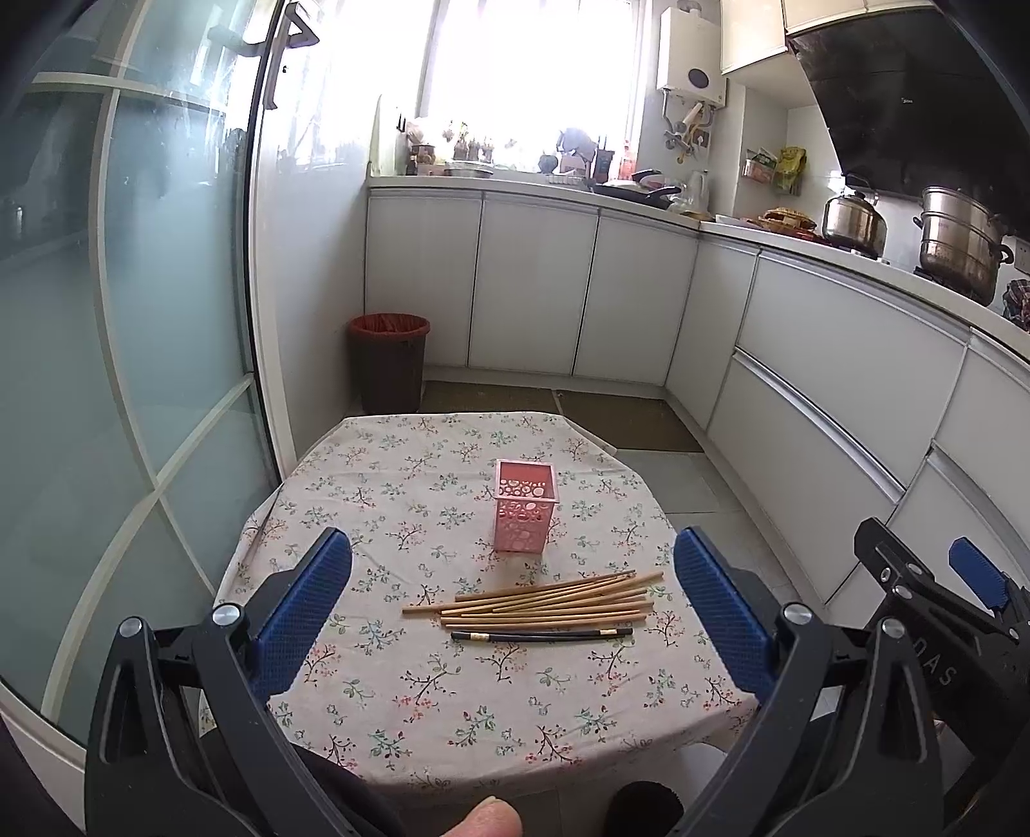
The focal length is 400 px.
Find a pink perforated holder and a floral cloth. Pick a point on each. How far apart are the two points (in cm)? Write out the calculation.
Pink perforated holder: pixel (523, 501), depth ≈ 46.4 cm
Floral cloth: pixel (416, 710), depth ≈ 30.4 cm
Gap across the image ≈ 21.6 cm
Depth gap = 46.4 - 30.4 = 16.0 cm
Distance = √(gap across the image² + depth gap²) = √(21.6² + 16.0²) = 26.9 cm
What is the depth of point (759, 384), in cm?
96.6
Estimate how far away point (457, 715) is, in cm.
30.6
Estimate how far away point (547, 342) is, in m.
1.465
